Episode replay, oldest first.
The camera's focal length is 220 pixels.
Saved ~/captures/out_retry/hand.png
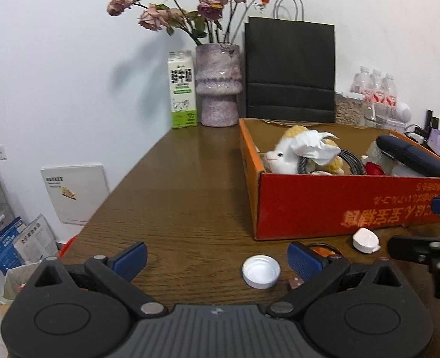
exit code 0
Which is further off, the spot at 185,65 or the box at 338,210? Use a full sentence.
Checking the spot at 185,65 against the box at 338,210, the farther from the camera turns out to be the spot at 185,65.
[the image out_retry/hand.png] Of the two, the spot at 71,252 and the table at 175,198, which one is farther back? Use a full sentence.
Of the spot at 71,252 and the table at 175,198, the one farther from the camera is the table at 175,198.
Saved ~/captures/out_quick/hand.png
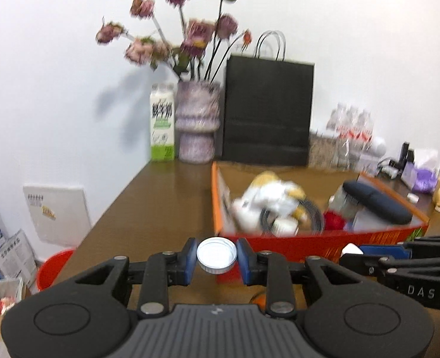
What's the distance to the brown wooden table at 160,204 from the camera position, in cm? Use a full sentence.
The range from the camera to the brown wooden table at 160,204 is 40.4 cm.
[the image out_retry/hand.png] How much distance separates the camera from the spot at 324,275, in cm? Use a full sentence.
The distance between the lens and the spot at 324,275 is 7.5 cm.
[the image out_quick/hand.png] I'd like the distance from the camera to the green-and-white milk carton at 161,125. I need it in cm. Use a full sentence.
The camera sees the green-and-white milk carton at 161,125 at a depth of 63.1 cm.
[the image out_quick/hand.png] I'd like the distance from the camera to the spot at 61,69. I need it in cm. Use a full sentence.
The estimated depth of the spot at 61,69 from the camera is 63.2 cm.
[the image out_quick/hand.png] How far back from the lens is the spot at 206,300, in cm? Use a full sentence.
The spot at 206,300 lies at roughly 20.8 cm from the camera.
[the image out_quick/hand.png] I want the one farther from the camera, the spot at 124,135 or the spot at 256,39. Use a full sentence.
Of the spot at 124,135 and the spot at 256,39, the more remote from the camera is the spot at 124,135.
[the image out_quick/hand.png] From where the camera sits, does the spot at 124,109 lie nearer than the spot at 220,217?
no
